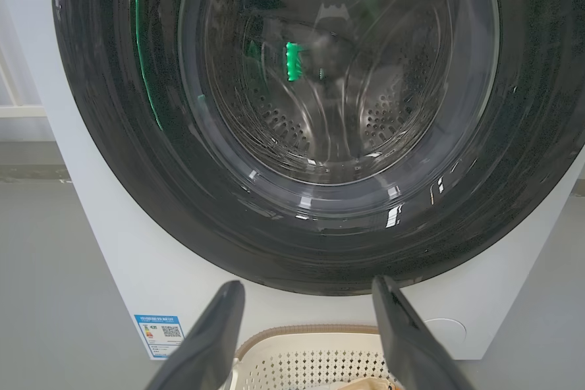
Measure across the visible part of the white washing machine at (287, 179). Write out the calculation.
True span: about 56.9 cm
Endpoints: (72, 179), (575, 179)
Span in the image = 575 - 72 = 503 px
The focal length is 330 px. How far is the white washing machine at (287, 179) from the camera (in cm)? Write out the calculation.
Depth = focal length * true span / span in the image = 330 * 56.9 / 503 = 37.3 cm
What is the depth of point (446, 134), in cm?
35.7
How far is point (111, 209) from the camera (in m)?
0.38
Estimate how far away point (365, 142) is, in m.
0.39
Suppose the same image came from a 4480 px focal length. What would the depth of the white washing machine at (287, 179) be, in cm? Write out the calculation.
Depth = focal length * true span / span in the image = 4480 * 56.9 / 503 = 506.8 cm
